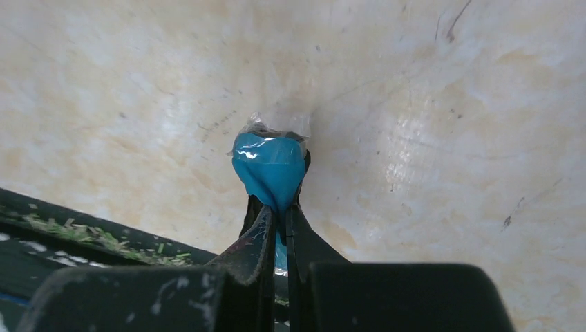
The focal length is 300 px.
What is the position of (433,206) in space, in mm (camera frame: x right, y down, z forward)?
(91, 25, 192)

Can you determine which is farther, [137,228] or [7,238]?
[7,238]

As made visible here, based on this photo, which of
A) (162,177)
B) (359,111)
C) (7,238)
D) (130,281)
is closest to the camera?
(130,281)

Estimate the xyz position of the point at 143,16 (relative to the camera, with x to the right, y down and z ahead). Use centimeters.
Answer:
(-9.3, -9.3, 18.3)

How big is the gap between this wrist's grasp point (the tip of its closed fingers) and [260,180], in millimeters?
26

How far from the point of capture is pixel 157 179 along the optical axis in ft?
0.701

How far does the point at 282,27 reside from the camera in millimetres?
174

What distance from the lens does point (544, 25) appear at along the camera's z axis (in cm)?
15.6

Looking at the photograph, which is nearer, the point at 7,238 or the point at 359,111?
the point at 359,111

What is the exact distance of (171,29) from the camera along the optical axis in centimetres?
18.3

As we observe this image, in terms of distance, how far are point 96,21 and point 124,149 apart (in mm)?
84

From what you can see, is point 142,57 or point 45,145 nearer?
point 142,57

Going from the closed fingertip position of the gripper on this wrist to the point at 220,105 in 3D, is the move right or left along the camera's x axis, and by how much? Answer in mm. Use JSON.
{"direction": "left", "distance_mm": 43}

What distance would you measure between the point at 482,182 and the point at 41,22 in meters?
0.300

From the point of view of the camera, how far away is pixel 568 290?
196 mm

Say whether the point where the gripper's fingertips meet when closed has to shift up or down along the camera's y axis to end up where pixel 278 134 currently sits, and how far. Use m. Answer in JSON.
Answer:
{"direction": "up", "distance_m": 0.035}

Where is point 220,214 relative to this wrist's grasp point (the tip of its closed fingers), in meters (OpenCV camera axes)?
(-0.048, 0.013, 0.066)

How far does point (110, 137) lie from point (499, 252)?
27.6 centimetres

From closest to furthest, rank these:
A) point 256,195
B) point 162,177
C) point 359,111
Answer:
1. point 256,195
2. point 359,111
3. point 162,177

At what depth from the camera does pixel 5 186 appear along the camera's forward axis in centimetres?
23.5

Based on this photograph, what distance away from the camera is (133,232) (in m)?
0.247

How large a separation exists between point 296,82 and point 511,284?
197 mm

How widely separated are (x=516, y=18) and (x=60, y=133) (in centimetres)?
29.8

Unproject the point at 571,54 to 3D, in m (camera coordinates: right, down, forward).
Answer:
(0.148, -0.060, 0.158)

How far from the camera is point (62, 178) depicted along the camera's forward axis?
0.225 meters

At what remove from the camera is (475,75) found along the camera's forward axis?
167mm

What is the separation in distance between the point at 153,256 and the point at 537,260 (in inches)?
11.16
